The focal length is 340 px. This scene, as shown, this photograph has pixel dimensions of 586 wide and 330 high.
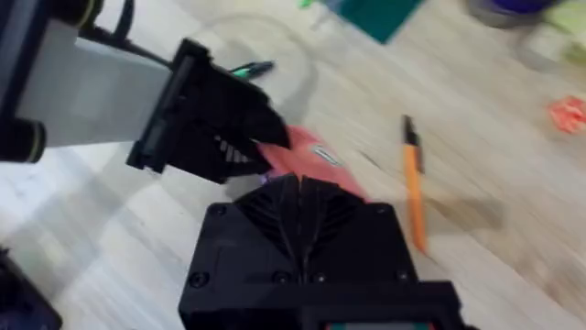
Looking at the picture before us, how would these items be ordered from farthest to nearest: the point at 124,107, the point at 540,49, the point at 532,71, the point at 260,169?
the point at 532,71 → the point at 540,49 → the point at 260,169 → the point at 124,107

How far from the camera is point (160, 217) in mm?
401

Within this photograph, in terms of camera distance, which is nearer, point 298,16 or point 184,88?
point 184,88

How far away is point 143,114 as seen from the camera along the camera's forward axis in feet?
0.745

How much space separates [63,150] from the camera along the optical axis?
43.3cm

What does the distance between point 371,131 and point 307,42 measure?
0.132 metres

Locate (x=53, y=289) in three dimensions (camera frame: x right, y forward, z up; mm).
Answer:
(-298, 410, -158)

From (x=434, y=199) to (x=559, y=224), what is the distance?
0.122m

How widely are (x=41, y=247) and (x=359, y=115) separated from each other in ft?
1.391

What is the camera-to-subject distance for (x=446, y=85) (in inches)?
14.56

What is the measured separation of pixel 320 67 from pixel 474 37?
0.566 feet

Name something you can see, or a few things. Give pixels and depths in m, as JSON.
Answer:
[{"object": "orange pen", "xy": [414, 184], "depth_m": 0.354}]

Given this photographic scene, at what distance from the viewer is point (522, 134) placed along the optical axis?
0.352 meters

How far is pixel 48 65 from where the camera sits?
0.142 meters

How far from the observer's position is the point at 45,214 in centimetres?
42.5

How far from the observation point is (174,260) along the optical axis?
0.392 m

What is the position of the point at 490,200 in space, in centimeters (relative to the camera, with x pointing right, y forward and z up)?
(20.1, 35.0, -4.2)

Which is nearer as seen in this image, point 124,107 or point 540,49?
point 124,107
